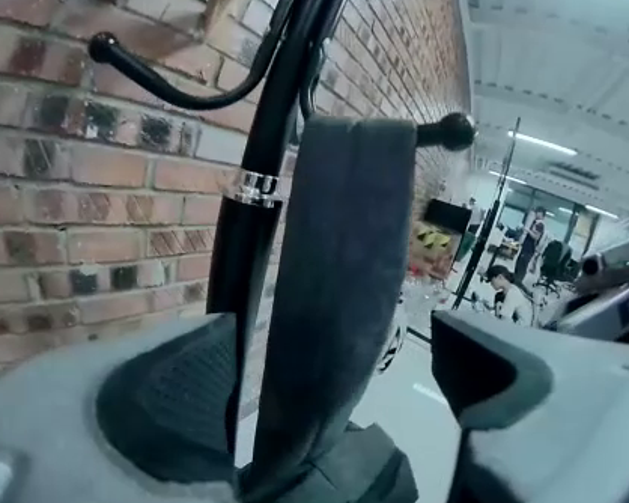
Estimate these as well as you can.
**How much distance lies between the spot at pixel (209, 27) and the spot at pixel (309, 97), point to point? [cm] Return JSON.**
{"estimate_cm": 29.0}

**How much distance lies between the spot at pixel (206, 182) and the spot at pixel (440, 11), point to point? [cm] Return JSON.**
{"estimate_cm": 143.7}

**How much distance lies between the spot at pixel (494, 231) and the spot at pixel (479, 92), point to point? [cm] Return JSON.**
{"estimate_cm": 273.0}

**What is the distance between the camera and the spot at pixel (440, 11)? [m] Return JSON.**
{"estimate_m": 0.673}

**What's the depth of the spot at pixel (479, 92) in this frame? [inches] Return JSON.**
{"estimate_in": 89.5}

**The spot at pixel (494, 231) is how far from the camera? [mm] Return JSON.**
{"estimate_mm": 1178}

